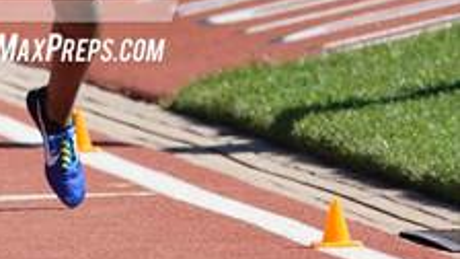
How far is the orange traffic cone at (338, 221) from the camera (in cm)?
923.0
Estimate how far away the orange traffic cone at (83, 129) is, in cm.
1086.3
